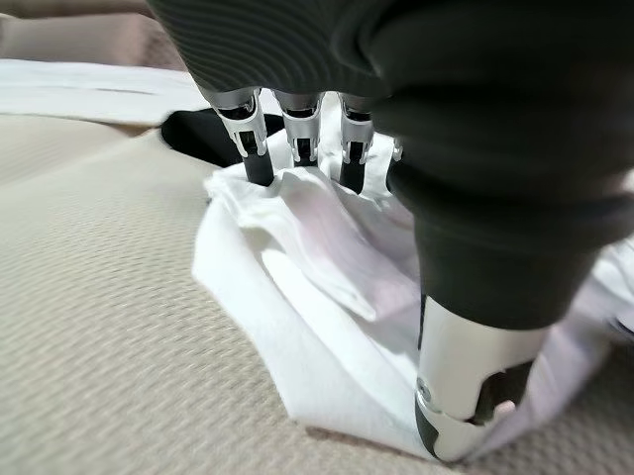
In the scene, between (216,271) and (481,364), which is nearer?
(481,364)

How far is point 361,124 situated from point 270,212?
58mm

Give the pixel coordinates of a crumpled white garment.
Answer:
[318, 328]

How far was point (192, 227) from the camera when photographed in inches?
6.18

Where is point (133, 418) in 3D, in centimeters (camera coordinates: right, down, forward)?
(-5.1, 4.4, 8.3)

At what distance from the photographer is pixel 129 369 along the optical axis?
0.307 ft

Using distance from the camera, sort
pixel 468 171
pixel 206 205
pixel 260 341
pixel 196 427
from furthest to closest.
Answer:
1. pixel 206 205
2. pixel 260 341
3. pixel 196 427
4. pixel 468 171

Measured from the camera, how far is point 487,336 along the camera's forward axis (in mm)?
62

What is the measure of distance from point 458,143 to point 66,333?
0.12 metres

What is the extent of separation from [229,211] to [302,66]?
10.3 cm

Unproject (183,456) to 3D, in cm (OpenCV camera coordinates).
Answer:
(-3.5, 5.1, 7.8)

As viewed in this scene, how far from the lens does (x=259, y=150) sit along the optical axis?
0.485ft

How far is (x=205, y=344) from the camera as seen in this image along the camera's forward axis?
10.7 cm

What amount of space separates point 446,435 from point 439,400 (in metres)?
0.01

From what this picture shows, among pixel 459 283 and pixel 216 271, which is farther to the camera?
pixel 216 271

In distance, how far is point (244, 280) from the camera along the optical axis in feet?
0.44

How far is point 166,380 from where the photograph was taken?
0.09 metres

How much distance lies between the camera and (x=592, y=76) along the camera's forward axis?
37 millimetres
